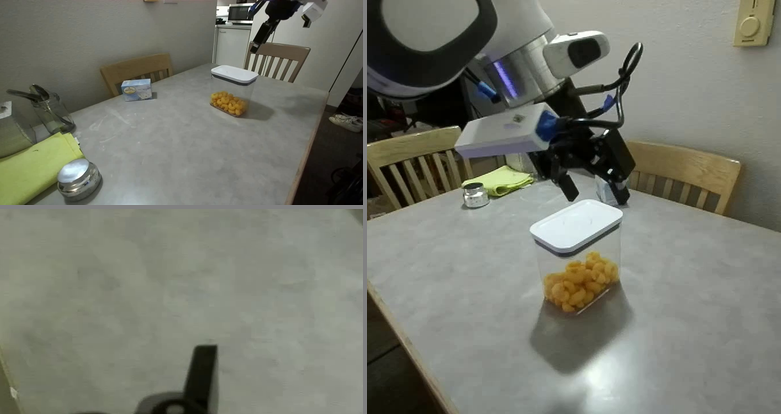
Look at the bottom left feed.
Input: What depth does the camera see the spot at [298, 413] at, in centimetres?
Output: approximately 55.4 cm
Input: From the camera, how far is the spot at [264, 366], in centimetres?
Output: approximately 52.6 cm
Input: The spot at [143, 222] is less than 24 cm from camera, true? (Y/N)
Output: N
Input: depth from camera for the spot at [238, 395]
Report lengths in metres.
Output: approximately 0.572 m
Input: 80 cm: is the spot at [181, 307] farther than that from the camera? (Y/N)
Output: N
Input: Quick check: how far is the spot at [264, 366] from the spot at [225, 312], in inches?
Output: approximately 3.2 in
